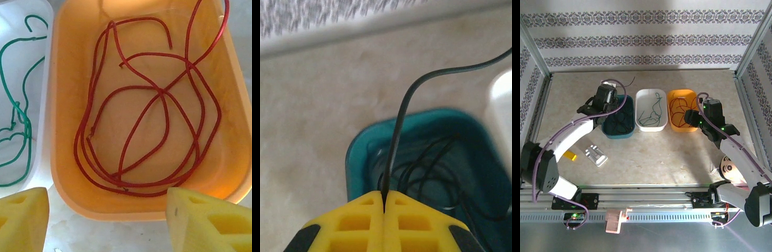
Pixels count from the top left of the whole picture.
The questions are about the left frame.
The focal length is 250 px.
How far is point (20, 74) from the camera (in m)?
0.346
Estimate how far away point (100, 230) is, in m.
0.246
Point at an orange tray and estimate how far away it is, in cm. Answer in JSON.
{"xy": [232, 110], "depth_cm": 21.1}
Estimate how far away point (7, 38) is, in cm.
36.5
